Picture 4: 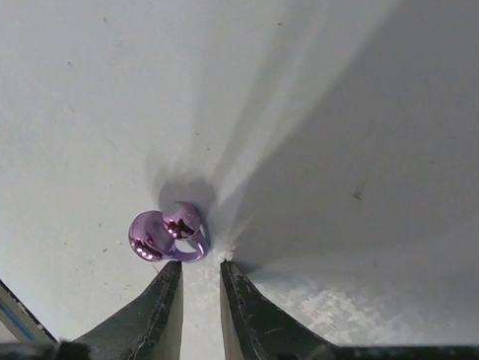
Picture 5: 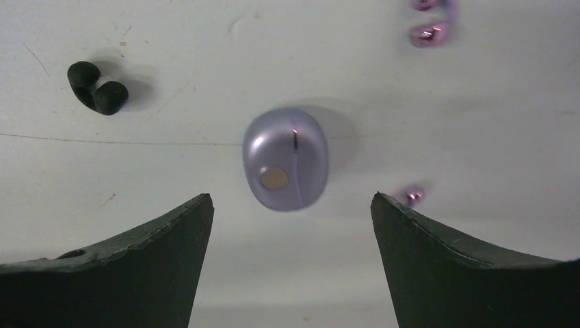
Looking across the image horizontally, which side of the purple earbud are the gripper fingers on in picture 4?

right

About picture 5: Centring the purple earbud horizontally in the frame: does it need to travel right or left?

left

